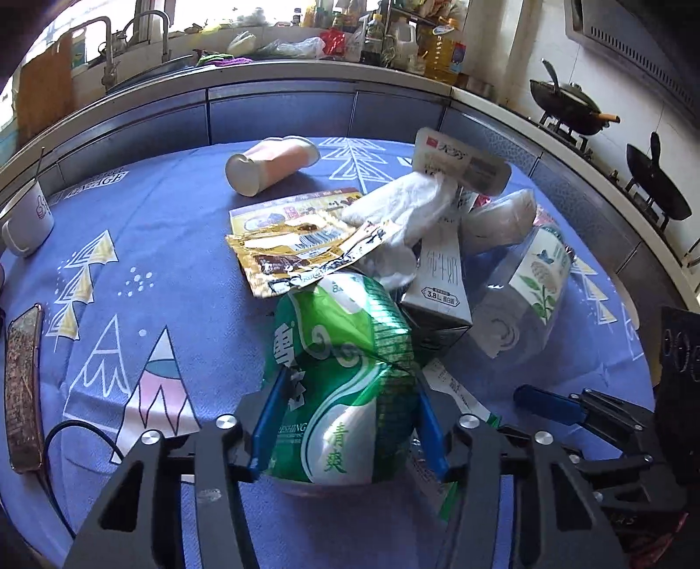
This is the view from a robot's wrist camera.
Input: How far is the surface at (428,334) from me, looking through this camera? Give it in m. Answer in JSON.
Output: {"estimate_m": 0.152}
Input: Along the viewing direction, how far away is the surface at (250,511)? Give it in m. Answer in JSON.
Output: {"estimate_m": 0.111}
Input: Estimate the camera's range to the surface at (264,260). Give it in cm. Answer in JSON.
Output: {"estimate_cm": 14.9}
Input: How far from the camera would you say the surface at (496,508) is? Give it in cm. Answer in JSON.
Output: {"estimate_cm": 4.1}
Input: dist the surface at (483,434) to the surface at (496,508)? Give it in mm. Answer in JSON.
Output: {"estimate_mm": 28}
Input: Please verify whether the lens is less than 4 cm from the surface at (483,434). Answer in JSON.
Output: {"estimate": false}
